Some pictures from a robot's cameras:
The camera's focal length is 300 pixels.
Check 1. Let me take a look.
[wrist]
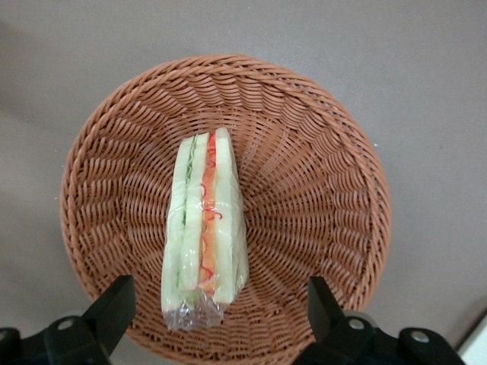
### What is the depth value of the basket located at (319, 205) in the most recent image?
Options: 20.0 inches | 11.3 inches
11.3 inches

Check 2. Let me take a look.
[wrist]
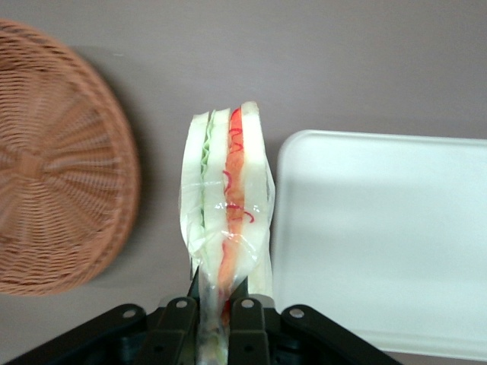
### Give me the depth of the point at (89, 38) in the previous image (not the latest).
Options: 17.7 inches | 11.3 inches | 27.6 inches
11.3 inches

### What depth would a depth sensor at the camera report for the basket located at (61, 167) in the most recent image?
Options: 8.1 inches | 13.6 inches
13.6 inches

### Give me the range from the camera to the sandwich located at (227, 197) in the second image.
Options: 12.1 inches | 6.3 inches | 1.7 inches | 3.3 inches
6.3 inches

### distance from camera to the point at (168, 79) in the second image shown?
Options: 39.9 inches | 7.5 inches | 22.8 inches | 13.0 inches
13.0 inches

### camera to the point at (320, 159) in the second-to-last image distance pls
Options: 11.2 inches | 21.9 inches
11.2 inches

